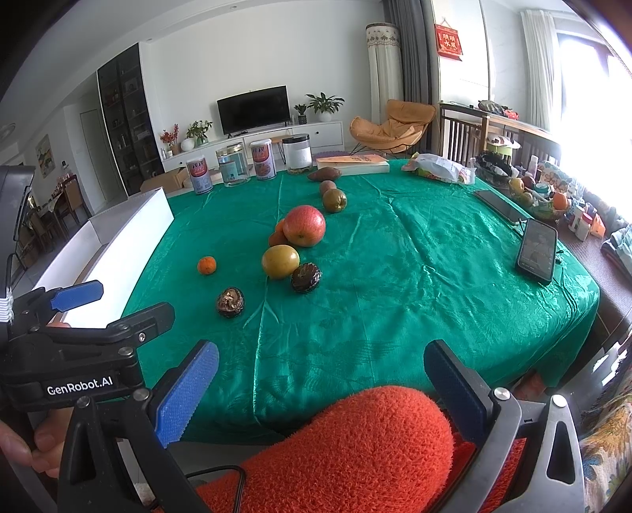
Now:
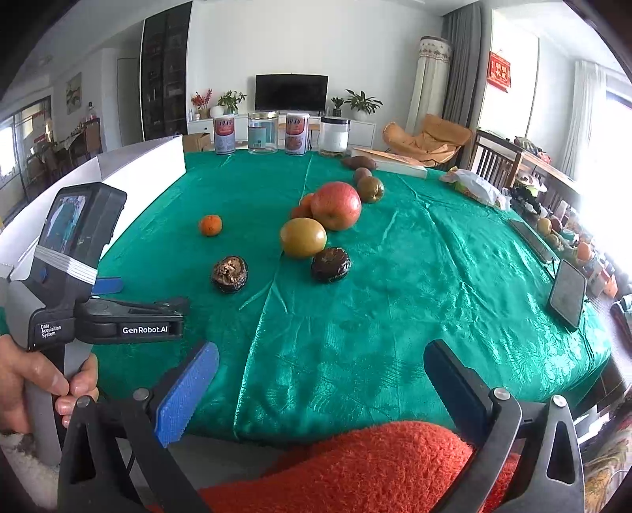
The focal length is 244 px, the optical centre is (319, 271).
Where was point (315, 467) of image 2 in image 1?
[309, 426]
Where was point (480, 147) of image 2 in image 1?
[447, 120]
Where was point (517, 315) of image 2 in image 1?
[481, 283]
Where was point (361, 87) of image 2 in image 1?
[320, 88]
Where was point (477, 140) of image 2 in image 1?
[442, 114]
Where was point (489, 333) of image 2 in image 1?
[452, 304]
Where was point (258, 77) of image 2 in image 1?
[219, 102]
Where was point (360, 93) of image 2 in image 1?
[320, 94]
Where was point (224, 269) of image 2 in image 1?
[225, 300]
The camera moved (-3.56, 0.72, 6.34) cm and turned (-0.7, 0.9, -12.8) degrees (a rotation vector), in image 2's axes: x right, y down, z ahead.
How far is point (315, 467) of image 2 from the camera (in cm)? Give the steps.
In image 1: (309, 426)
Lens distortion: too large to triangulate
Depth ≈ 10.3 cm
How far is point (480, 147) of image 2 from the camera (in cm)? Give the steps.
In image 1: (447, 120)
Lens distortion: too large to triangulate
Depth ≈ 177.1 cm
